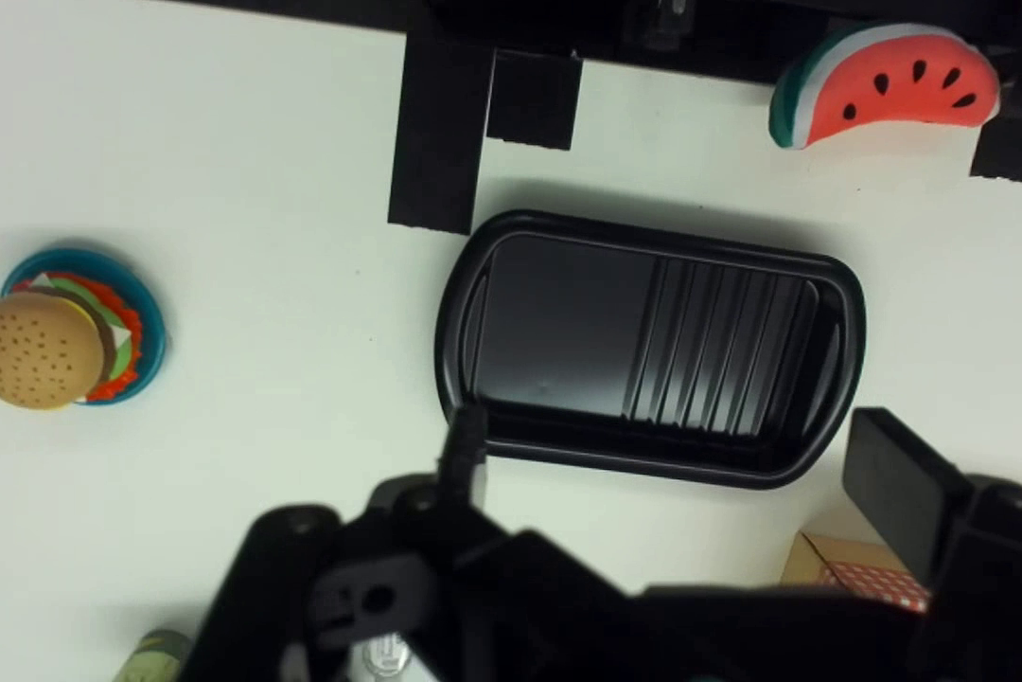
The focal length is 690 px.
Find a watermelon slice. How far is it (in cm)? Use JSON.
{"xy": [891, 72], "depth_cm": 35.4}
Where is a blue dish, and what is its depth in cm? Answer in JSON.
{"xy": [76, 261], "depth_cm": 40.7}
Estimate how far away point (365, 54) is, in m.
0.390
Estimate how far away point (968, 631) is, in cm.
7.9
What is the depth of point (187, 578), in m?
0.483
